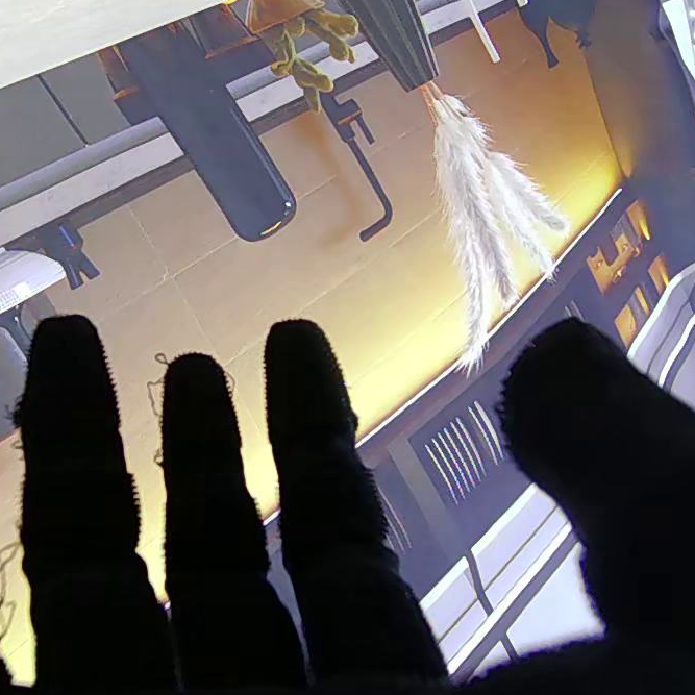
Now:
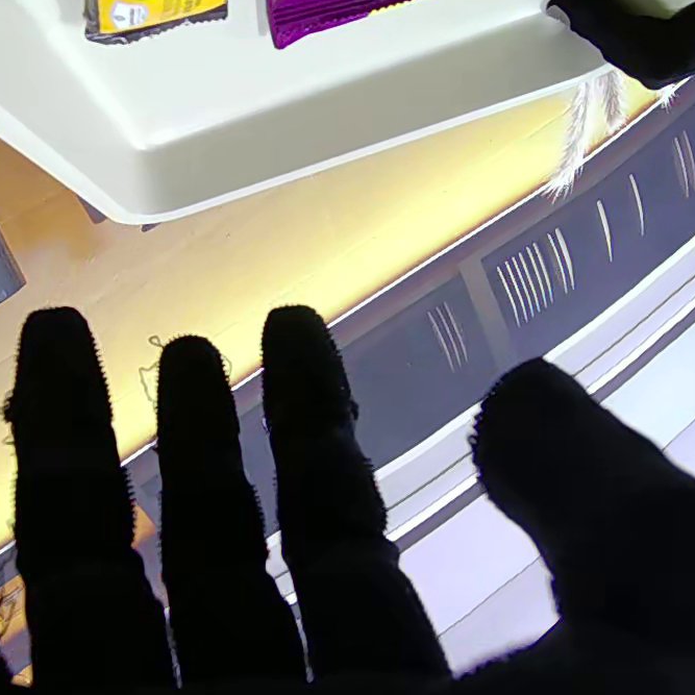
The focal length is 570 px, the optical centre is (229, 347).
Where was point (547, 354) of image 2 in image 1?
[488, 532]
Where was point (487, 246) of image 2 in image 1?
[411, 425]
